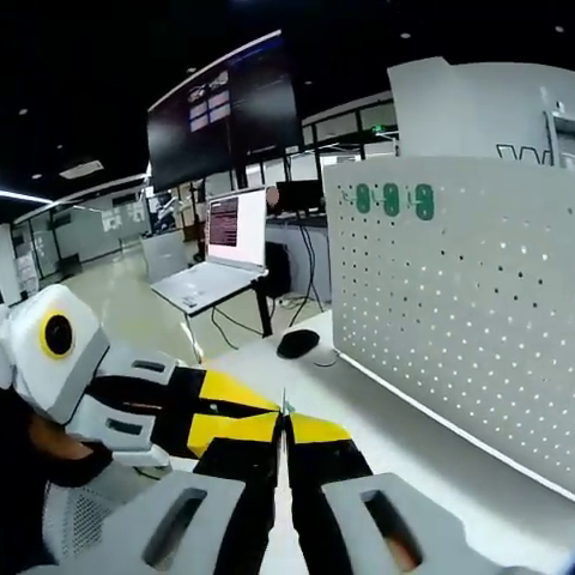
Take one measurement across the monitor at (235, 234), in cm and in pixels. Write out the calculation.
Physical size: about 22.8 cm
Edge pixels: (235, 193), (235, 264)
Apparent size = 264 - 193 = 71 px
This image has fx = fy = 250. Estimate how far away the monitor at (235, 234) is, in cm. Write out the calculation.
Distance = focal length * physical size / apparent size = 250 * 22.8 / 71 = 80.3 cm
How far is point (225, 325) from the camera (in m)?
2.371
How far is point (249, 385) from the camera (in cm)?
46.4
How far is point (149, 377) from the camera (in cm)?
13.5
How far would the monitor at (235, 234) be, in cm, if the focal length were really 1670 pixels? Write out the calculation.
Distance = focal length * physical size / apparent size = 1670 * 22.8 / 71 = 536.3 cm
